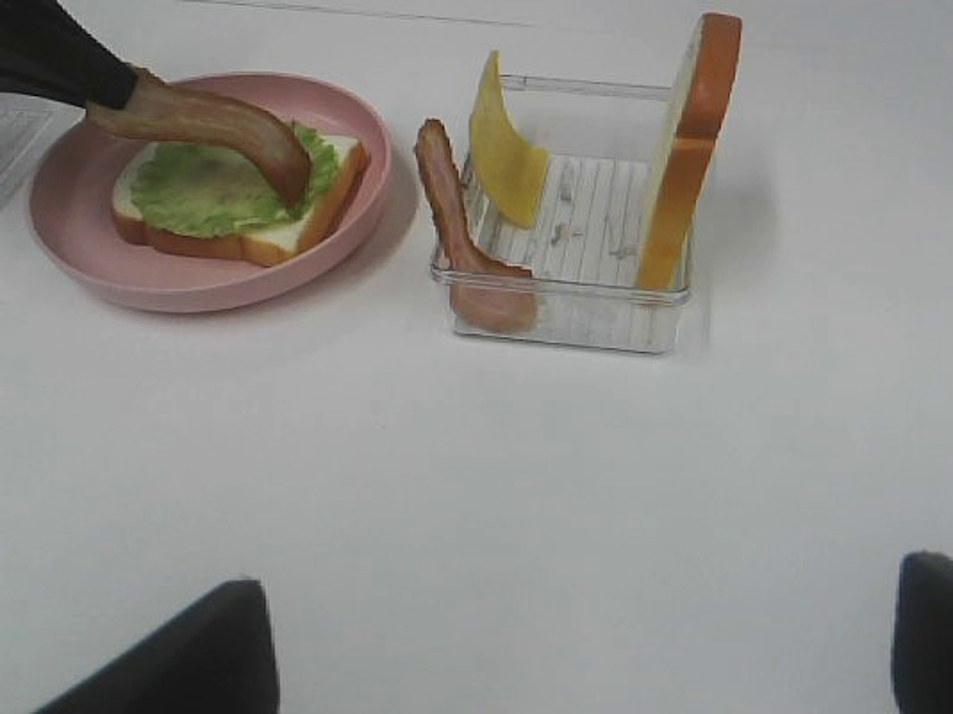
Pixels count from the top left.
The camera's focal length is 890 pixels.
What's the straight-line gap from fingertip to the bread near (700, 99)?
Roughly 34cm.

Tell me the horizontal and vertical moves to align the end effector with the bacon near (161, 111).
The offset is 20cm to the left and 4cm up.

How far ahead of the fingertips is the bacon near (161, 111), measured along the gripper's pointing direction?
The bacon near (161, 111): 39cm.

